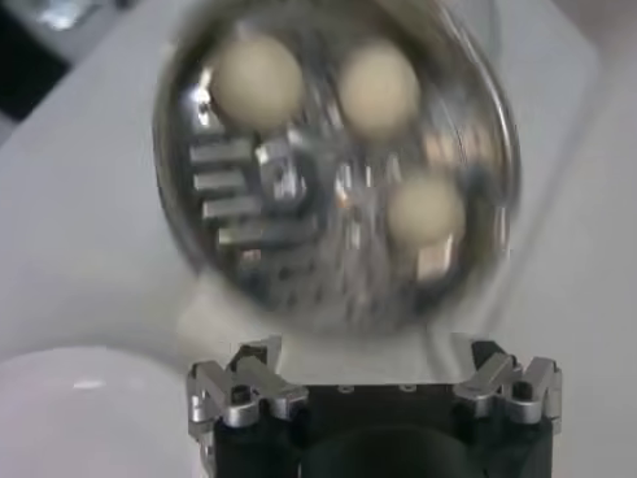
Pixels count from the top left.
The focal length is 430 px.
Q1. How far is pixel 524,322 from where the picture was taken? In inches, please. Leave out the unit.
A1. 22.3

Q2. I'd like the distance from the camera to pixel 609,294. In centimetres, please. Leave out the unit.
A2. 57.0

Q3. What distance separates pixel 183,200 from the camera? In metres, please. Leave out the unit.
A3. 0.346

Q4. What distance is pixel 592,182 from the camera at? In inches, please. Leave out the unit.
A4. 24.0

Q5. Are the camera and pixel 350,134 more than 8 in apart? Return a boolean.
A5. True

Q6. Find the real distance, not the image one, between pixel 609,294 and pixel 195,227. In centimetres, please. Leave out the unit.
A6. 56.0

